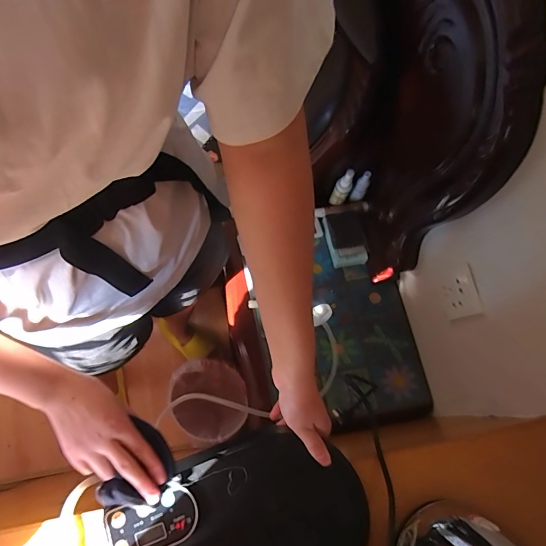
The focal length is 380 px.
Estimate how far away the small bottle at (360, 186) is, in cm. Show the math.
Edges: (369, 170), (354, 202)
Real size ≈ 7.8 cm
Size in pixels = √((369 - 354)² + (202 - 170)²) = 35 px
Distance = focal length × real size / size in pixels = 380 × 7.8 / 35 = 84.7 cm
